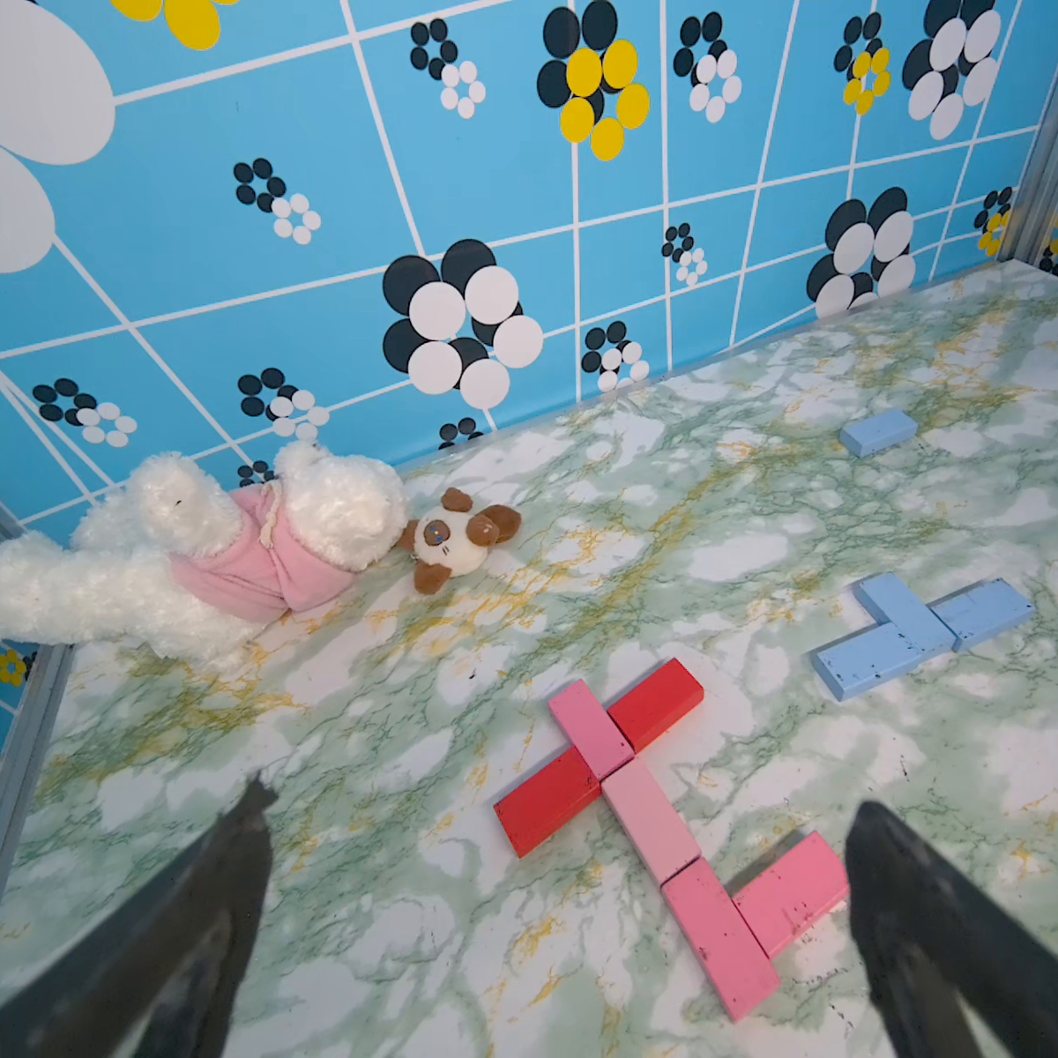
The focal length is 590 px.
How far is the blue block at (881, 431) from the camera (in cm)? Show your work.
True size ≈ 6.6 cm
Edge pixels: (844, 445), (913, 420)
Size in pixels = sqrt((913 - 844)^2 + (445 - 420)^2) = 73 px
Depth = focal length * true size / size in pixels = 590 * 6.6 / 73 = 53.3 cm
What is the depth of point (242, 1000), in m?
0.33
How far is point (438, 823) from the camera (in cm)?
37.5
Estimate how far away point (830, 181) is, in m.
0.67
